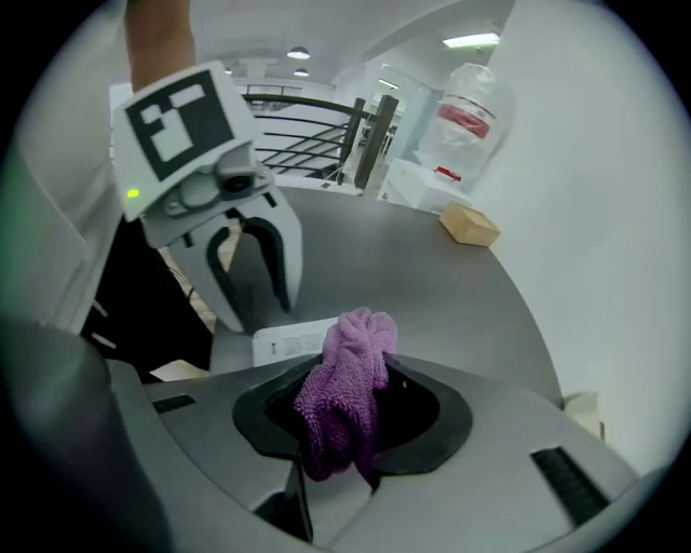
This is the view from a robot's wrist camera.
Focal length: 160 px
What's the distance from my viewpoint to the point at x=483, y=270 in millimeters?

405

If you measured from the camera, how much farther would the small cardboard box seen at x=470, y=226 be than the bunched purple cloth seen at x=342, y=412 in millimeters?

350

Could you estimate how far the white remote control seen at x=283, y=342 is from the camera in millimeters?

162

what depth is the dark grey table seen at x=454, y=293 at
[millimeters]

301

